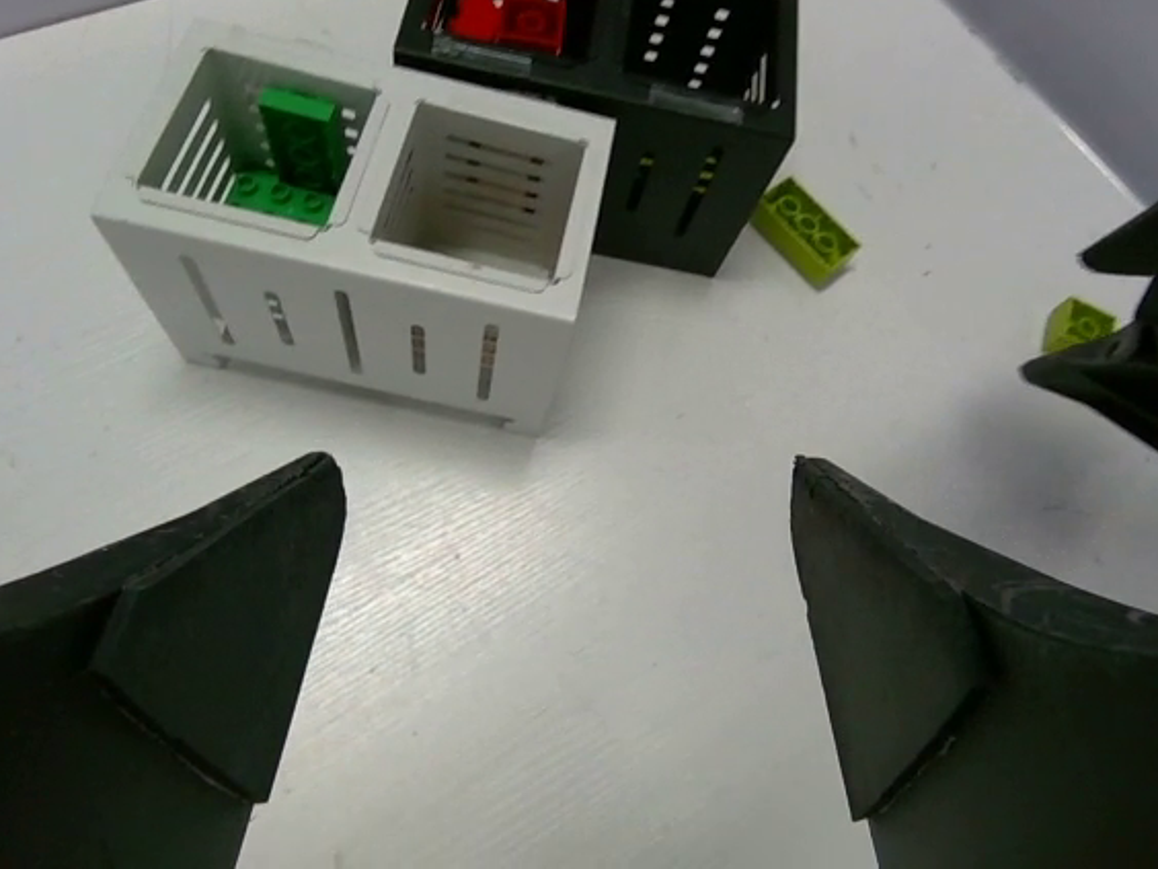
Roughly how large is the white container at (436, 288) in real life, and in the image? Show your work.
True size ≈ 18.4 cm
Opposite edges: (118, 174), (584, 275)
Size in the image = √((584 - 118)² + (275 - 174)²) = 477 px
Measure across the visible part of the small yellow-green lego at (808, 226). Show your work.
True size ≈ 3.9 cm
Opposite edges: (781, 254), (825, 210)
Size in the image = √((825 - 781)² + (254 - 210)²) = 62 px
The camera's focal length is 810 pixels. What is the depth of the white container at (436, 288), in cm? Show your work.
Depth = focal length × true size / size in the image = 810 × 18.4 / 477 = 31.2 cm
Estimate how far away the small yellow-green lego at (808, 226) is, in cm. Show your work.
Depth = focal length × true size / size in the image = 810 × 3.9 / 62 = 51.0 cm
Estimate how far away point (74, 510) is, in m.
0.38
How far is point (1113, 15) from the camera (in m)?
0.59
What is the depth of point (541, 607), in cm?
39.8
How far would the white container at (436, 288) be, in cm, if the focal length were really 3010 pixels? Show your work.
Depth = focal length × true size / size in the image = 3010 × 18.4 / 477 = 116.1 cm
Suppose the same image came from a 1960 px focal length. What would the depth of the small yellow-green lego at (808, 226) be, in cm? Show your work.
Depth = focal length × true size / size in the image = 1960 × 3.9 / 62 = 123.3 cm
